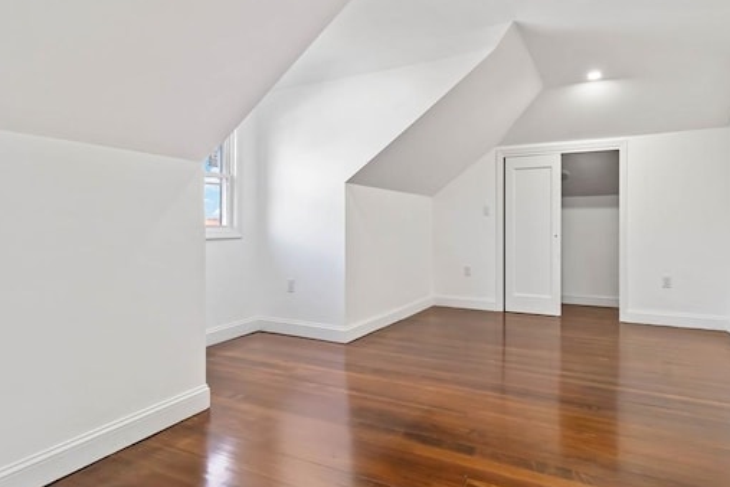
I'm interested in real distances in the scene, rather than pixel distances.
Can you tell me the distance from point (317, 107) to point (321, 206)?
0.85 meters

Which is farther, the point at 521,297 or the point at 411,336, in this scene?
the point at 521,297

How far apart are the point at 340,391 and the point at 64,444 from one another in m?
1.30

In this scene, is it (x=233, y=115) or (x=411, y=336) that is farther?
(x=411, y=336)

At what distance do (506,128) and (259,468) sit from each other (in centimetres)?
393

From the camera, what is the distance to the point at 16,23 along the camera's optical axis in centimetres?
129

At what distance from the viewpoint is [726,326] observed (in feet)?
12.1

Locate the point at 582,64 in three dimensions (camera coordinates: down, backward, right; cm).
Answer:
(-142, -324, 172)

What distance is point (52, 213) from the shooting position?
5.60 ft

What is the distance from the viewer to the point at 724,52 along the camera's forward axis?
2.94m

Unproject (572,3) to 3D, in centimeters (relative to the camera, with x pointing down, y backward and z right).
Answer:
(-138, -237, 120)

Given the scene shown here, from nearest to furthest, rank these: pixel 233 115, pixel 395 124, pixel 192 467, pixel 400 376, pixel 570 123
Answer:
pixel 192 467, pixel 233 115, pixel 400 376, pixel 395 124, pixel 570 123

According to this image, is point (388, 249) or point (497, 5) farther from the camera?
point (388, 249)

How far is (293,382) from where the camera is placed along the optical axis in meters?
2.69

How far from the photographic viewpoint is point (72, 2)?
132cm

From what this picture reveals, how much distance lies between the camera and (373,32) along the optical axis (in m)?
2.70

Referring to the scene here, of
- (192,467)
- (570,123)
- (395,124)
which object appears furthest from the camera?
(570,123)

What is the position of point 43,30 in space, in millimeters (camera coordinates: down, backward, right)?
(-647, -1352, -972)

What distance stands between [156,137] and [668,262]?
4.44m

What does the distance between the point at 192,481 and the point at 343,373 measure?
50.1 inches

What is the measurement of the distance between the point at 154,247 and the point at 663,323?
4427mm

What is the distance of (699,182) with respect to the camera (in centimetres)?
382

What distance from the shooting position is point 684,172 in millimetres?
3890
